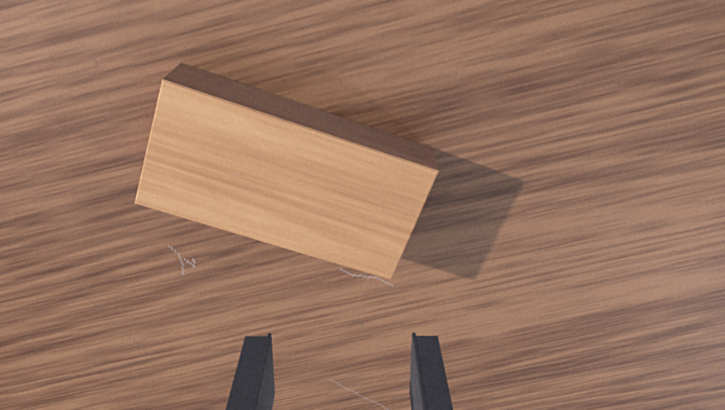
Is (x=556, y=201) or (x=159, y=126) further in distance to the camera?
(x=556, y=201)

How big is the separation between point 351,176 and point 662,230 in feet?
0.41

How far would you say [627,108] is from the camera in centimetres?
21.6

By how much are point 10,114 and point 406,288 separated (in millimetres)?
155

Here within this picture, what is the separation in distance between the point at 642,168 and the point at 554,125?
3.8 cm

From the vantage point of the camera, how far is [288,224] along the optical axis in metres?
0.21

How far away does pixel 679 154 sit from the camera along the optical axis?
22.3 cm

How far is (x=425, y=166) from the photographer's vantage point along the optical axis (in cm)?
19.9

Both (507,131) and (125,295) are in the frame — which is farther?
(125,295)

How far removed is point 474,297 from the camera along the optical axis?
0.814 ft

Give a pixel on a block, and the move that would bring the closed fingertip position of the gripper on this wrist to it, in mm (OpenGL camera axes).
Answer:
(283, 172), offset (-21, 43, -72)

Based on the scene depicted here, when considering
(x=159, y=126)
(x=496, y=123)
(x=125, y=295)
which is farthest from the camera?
(x=125, y=295)

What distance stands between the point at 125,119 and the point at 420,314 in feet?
0.44

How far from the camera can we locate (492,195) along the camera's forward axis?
0.23 m

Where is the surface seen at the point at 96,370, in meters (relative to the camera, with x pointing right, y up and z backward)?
(-0.111, -0.069, -0.261)

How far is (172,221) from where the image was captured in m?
0.23

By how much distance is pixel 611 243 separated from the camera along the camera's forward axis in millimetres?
239

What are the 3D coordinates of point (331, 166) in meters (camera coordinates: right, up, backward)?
(-0.010, 0.012, -0.198)
